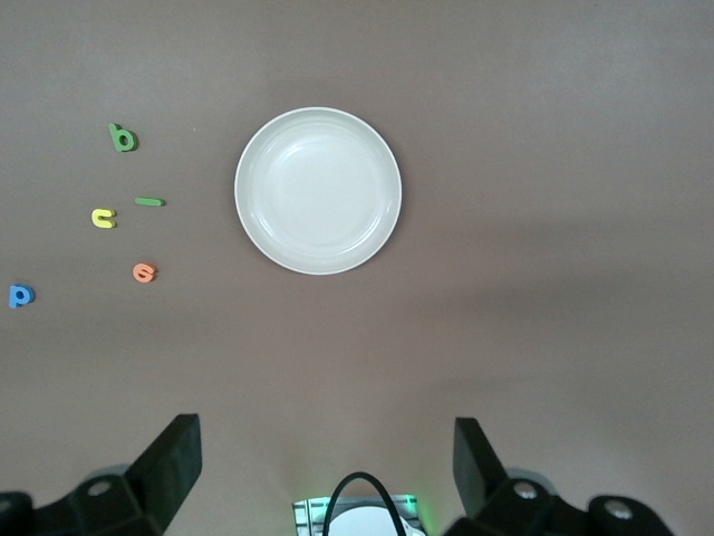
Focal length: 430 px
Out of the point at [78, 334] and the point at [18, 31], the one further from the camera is the point at [78, 334].
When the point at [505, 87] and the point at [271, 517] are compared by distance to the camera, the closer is the point at [505, 87].
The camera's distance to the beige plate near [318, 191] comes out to 53 cm.
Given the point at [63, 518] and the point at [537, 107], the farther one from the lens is the point at [537, 107].
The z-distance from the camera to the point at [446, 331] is 59 cm.
